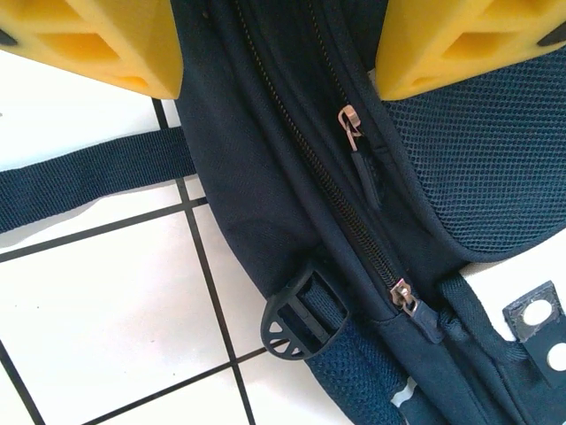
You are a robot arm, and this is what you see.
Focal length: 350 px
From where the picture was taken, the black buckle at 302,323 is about 5.4 inches away.
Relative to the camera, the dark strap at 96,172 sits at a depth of 6.3 inches.
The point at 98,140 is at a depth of 6.2 inches.
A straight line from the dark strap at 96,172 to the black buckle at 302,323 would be 4.5 inches long.
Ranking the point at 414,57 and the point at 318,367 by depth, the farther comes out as the point at 318,367.
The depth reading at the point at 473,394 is 6.8 inches.
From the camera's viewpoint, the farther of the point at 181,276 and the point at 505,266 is the point at 181,276.
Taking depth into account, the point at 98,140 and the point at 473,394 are 8.6 inches apart.
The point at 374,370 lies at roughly 6.2 inches from the camera.
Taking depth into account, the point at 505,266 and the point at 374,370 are 2.9 inches apart.
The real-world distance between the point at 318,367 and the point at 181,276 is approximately 3.4 inches.
